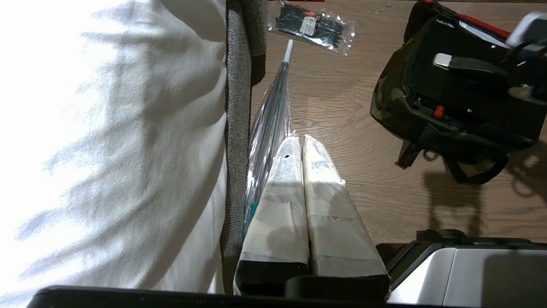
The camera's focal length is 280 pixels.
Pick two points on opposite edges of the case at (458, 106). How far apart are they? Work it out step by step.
Actual size ~ 35.8 cm
Endpoints: (451, 172), (469, 16)
Apparent size = sqrt((469 - 451)**2 + (172 - 16)**2) = 157 px
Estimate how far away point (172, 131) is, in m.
0.22
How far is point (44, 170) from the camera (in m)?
0.13
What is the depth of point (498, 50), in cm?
57.0
